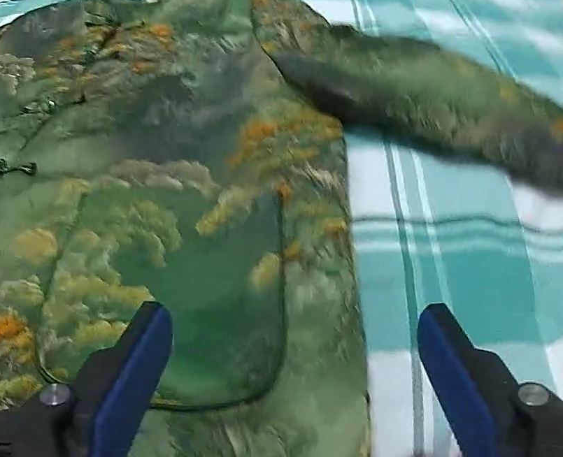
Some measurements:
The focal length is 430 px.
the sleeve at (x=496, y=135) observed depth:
289 millimeters
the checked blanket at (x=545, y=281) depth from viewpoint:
244 millimeters
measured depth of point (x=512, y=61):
440 millimeters
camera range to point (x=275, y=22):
389 millimeters
